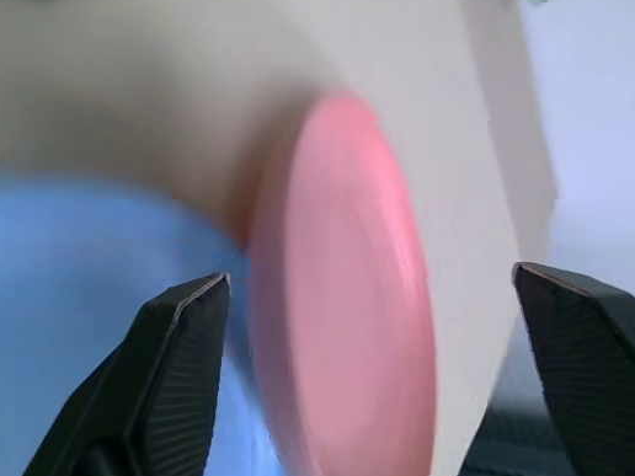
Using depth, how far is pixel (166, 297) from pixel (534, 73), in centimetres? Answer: That's roughly 71.0 cm.
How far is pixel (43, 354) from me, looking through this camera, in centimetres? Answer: That's 13.1 cm.
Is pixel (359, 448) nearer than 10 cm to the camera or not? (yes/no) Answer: no
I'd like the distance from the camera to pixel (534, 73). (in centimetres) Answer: It's 66.8 cm away.
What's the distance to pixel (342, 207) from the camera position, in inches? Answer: Maybe 9.9 in.
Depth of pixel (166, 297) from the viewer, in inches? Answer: Approximately 3.2 in.
